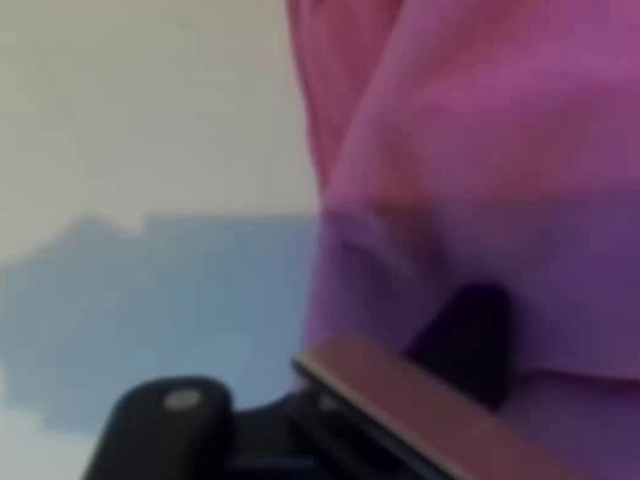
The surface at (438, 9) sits 0.126 m from the camera.
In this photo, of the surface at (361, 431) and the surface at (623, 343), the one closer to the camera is the surface at (361, 431).
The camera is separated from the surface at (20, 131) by 0.159 m.
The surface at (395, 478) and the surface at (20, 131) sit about 0.093 m from each other.
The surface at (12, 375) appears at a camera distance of 0.178 m.
